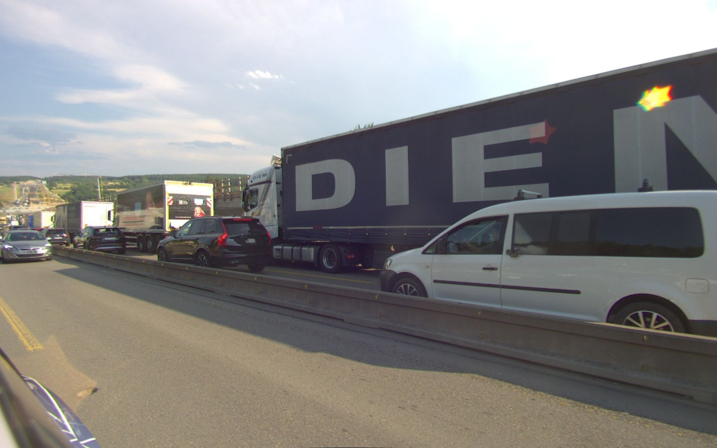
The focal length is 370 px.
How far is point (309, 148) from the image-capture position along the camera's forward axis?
1176cm

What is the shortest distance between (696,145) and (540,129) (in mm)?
2354

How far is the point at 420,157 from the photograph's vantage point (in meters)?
9.14

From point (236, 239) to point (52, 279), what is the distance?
622cm

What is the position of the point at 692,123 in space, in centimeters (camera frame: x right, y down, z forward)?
(537, -153, 588)

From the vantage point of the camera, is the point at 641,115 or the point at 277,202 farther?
the point at 277,202

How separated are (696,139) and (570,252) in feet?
11.6

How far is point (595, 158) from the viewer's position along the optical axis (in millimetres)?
6753

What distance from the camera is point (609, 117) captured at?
663 cm

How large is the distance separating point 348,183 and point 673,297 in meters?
7.94

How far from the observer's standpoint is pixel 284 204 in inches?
529

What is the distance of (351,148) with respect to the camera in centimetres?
1055

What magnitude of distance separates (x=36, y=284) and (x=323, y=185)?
833 cm

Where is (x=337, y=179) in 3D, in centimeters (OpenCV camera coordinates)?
(-47, -124, 1094)

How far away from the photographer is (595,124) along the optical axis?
6.75 metres

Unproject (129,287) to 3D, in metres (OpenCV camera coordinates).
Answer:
(-5.54, 1.56, 9.26)

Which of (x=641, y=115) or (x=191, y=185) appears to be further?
(x=191, y=185)

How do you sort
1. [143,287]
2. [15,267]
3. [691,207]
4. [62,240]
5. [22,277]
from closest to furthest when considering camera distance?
[691,207]
[143,287]
[22,277]
[15,267]
[62,240]

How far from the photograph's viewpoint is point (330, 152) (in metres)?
11.1

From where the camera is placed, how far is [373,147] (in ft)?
33.1

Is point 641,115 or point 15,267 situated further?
point 15,267

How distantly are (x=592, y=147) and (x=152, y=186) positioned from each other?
2037cm

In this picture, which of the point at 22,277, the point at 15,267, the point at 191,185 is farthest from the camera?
the point at 191,185
